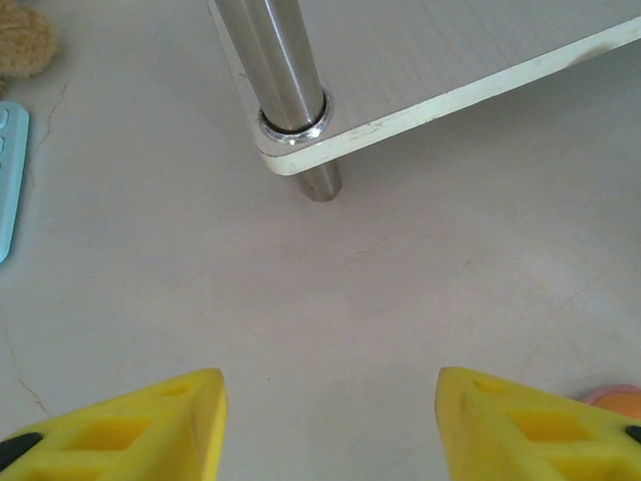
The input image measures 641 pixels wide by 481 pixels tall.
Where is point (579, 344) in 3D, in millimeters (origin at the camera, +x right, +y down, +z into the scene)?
(115, 46, 177)

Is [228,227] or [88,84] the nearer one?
[228,227]

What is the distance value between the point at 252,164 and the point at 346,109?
0.090m

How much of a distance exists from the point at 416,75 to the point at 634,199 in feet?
0.419

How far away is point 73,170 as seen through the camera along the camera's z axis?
25.7 cm

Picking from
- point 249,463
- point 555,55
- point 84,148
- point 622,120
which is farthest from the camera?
point 84,148

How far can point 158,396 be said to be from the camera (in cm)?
7.7

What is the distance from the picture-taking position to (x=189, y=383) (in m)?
0.083

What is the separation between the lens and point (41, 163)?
0.263 meters

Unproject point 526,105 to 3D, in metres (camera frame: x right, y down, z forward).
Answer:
(0.114, -0.074, 0.221)

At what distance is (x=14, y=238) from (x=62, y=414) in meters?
0.113

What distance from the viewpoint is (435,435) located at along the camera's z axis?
175 millimetres

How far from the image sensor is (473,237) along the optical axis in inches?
7.93

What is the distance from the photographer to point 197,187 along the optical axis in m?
0.238

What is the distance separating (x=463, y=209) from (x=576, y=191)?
56 millimetres

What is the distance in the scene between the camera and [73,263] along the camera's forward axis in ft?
0.769

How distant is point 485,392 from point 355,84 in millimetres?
130

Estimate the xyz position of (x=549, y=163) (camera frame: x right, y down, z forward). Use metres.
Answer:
(0.119, -0.040, 0.208)

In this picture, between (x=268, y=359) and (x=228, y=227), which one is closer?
(x=268, y=359)

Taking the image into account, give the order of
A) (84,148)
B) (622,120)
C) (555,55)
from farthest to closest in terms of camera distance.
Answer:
1. (84,148)
2. (622,120)
3. (555,55)

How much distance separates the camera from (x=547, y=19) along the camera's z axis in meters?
0.160

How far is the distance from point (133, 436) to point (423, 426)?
0.455 ft

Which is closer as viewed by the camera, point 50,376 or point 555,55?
point 555,55
